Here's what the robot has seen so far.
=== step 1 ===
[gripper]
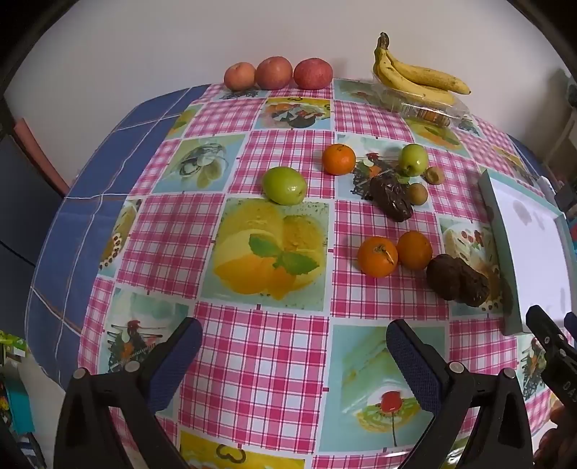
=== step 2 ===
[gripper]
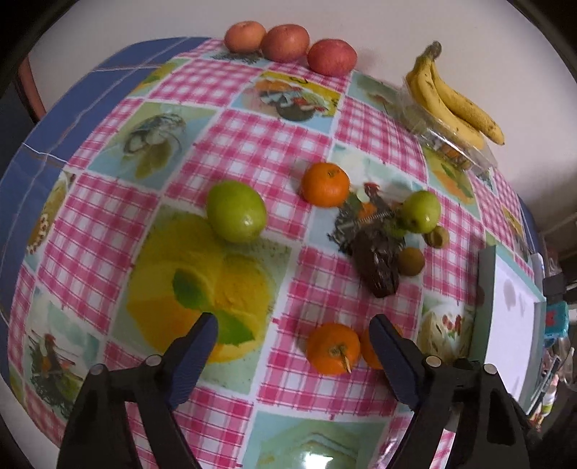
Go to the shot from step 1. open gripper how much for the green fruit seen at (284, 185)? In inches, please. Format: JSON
{"answer_in": 1.8}

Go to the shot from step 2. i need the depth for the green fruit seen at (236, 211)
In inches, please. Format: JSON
{"answer_in": 5.2}

